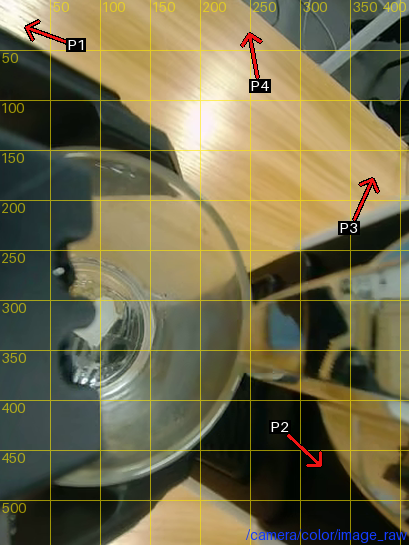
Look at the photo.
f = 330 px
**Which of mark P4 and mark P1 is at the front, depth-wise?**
mark P1

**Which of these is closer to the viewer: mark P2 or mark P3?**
mark P2

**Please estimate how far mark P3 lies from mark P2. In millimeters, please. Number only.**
381

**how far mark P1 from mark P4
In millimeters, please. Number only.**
211

